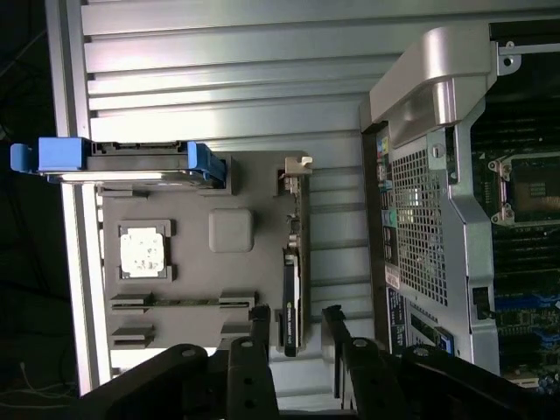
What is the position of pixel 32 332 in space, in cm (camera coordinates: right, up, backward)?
(-87.9, -42.4, -121.6)

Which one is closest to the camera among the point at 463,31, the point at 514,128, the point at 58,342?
the point at 463,31

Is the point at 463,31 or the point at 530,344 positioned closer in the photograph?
the point at 463,31

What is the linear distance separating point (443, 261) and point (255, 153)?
21.2 cm

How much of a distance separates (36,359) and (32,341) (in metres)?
0.065

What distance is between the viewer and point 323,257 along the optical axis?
375mm

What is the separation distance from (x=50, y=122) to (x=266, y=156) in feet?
3.844

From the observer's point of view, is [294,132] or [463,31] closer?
[463,31]

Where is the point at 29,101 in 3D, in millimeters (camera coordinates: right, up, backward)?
(-877, 395, -1195)

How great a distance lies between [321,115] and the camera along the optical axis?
0.370 m

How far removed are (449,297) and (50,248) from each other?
133.7cm

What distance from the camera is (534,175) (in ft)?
1.165

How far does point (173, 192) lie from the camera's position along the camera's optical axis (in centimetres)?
36.3

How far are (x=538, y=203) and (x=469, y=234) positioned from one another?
0.219m

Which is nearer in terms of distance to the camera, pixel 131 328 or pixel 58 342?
pixel 131 328

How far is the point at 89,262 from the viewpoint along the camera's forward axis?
0.370m

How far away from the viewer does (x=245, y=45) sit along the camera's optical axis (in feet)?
1.201

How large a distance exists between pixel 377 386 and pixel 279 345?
0.857 feet

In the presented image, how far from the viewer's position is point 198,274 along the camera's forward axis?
0.366 metres

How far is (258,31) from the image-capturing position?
366 millimetres

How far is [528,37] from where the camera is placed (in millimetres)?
204

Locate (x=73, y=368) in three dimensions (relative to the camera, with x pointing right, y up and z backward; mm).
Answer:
(-733, -552, -1217)

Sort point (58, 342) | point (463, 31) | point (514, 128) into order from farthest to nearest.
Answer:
point (58, 342) → point (514, 128) → point (463, 31)
